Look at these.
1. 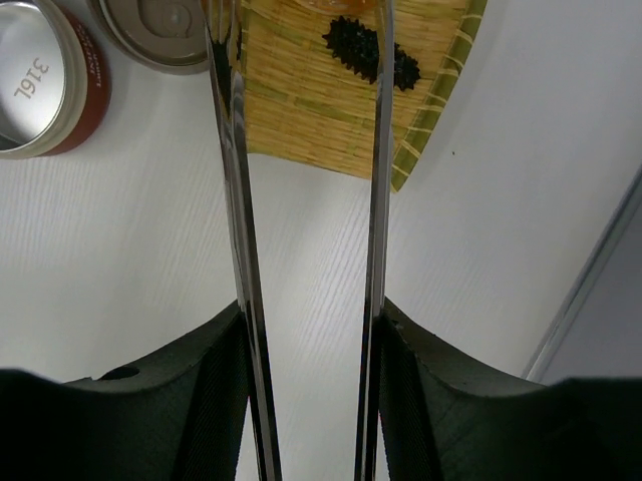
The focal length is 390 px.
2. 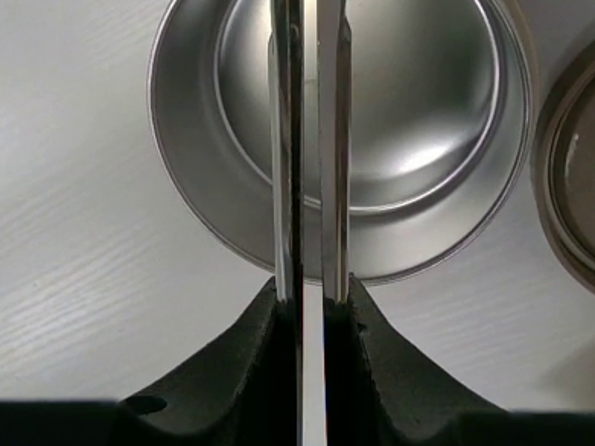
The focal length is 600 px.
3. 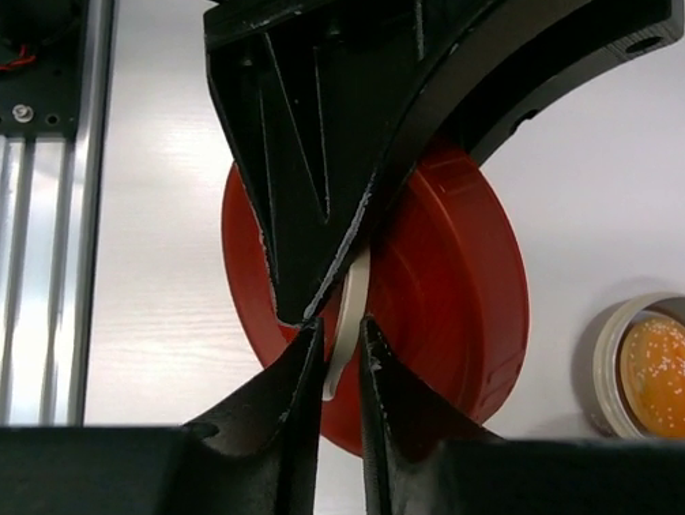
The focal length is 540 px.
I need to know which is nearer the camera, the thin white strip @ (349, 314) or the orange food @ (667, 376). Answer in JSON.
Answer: {"answer": "thin white strip"}
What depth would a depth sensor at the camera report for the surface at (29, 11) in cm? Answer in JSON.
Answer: {"answer_cm": 37.8}
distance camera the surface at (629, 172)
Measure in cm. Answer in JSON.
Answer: {"answer_cm": 43.0}
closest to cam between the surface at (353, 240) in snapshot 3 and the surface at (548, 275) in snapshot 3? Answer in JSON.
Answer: {"answer": "surface at (353, 240) in snapshot 3"}
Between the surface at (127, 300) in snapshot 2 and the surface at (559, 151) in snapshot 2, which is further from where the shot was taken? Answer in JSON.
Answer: {"answer": "surface at (127, 300) in snapshot 2"}
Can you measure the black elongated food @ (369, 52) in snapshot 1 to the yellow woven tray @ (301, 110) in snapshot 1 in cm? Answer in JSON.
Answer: {"answer_cm": 6.3}
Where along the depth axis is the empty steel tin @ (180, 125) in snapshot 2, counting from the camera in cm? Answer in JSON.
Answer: {"answer_cm": 19.1}
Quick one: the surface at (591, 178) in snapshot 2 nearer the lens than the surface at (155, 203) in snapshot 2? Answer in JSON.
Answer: {"answer": true}
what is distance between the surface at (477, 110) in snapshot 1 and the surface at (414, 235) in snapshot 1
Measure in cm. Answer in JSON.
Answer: {"answer_cm": 11.2}
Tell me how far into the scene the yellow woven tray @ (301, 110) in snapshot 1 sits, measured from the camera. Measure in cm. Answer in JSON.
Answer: {"answer_cm": 28.8}
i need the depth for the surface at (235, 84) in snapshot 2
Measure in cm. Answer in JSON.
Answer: {"answer_cm": 21.1}
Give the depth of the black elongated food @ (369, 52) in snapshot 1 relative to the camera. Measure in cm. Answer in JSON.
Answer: {"answer_cm": 27.6}
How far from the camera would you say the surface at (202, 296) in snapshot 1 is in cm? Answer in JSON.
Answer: {"answer_cm": 34.0}
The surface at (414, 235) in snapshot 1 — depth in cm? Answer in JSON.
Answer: {"answer_cm": 33.3}
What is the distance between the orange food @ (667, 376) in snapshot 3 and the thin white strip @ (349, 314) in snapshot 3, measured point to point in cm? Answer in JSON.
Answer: {"answer_cm": 30.5}
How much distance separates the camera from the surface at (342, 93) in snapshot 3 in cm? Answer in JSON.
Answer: {"answer_cm": 12.8}
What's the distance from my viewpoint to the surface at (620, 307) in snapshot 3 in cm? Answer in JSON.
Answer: {"answer_cm": 36.5}
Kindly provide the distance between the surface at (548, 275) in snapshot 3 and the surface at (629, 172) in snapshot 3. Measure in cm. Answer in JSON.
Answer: {"answer_cm": 11.6}
